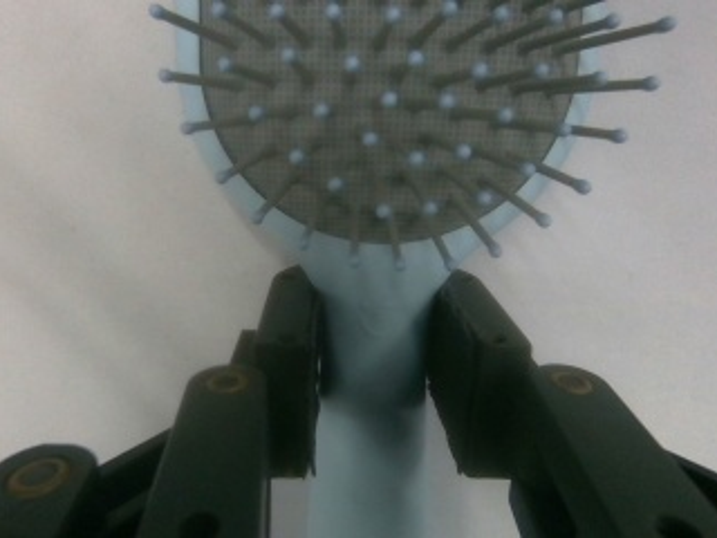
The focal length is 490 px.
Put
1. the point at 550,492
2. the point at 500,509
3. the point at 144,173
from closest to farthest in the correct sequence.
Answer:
the point at 550,492
the point at 144,173
the point at 500,509

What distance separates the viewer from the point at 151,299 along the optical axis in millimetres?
109

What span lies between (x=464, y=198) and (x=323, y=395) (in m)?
0.04

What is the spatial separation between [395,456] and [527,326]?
4.5cm

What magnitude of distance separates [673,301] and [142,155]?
122mm

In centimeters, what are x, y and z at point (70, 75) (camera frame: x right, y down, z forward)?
(-6.1, -4.1, 9.8)

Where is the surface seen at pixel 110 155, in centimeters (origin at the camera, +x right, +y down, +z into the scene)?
(-5.4, -2.4, 10.2)

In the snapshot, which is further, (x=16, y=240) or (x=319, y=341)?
(x=16, y=240)

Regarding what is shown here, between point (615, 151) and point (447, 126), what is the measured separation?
52 mm

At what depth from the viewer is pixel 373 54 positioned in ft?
0.23

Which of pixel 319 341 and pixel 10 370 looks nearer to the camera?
pixel 319 341

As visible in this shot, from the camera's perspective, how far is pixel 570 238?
110 millimetres

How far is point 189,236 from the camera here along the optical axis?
0.349 feet

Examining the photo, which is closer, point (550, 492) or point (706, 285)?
point (550, 492)

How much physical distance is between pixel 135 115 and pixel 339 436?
0.08 m

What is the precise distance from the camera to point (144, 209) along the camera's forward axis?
0.343 feet

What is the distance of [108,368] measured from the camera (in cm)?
11.2

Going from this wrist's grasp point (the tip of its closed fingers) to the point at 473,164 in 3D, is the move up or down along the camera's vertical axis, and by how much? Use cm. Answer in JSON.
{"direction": "up", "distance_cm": 2.2}

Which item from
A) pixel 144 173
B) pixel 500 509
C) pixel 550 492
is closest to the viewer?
pixel 550 492

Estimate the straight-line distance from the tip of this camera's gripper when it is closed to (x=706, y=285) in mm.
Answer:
76

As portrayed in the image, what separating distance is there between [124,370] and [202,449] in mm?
70

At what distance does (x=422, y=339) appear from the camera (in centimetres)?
8.7

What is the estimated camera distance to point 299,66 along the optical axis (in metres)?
0.07

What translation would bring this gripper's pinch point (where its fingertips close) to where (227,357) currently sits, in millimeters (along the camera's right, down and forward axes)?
(-33, 14, 0)

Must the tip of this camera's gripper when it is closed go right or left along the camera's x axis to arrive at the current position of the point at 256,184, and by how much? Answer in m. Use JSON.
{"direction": "left", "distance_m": 0.018}

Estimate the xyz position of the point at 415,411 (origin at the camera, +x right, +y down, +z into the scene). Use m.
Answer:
(0.010, 0.026, 0.090)

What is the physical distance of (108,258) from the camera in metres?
0.11
